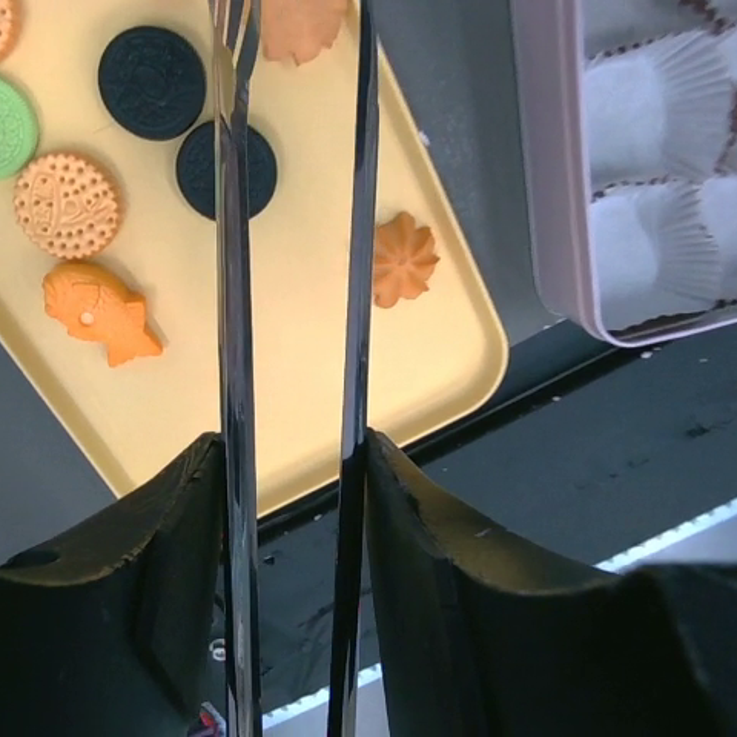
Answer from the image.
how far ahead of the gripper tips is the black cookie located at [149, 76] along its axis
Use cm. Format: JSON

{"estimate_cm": 17.8}

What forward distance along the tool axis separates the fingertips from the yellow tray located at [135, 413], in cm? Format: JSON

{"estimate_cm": 10.6}

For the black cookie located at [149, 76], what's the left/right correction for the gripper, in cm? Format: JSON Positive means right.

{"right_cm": -6.2}

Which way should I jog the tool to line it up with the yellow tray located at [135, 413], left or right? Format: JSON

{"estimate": "left"}

